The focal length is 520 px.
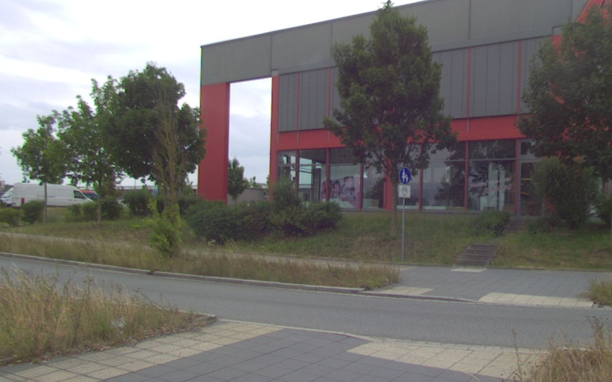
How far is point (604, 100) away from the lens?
1467cm

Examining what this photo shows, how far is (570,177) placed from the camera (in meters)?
19.1

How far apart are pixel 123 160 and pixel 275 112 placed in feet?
32.5

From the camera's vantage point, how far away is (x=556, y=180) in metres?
19.6

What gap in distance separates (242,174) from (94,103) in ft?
90.6

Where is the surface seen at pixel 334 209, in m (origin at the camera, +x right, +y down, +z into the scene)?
(1.26, 0.82, 22.87)

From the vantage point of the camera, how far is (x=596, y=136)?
579 inches

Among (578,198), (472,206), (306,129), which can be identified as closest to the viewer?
(578,198)

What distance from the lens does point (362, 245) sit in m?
19.9

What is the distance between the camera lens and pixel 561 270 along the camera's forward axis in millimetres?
14419

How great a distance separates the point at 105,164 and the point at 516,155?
2142cm

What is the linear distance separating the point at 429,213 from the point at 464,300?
1436 centimetres

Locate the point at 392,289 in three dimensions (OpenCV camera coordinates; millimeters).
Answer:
(1902, 2109, 11232)

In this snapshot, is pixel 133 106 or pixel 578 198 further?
pixel 133 106

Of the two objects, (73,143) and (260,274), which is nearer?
(260,274)

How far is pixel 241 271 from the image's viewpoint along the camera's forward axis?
43.7ft

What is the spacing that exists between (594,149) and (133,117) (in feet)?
62.9

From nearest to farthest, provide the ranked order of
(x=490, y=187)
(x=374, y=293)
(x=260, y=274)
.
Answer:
(x=374, y=293) → (x=260, y=274) → (x=490, y=187)

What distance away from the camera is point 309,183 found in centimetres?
3803

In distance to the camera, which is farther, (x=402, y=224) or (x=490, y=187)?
(x=490, y=187)

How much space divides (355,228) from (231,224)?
5.33 meters

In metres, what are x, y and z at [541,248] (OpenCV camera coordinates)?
(7.97, 1.89, 16.85)

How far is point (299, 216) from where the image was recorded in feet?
73.9
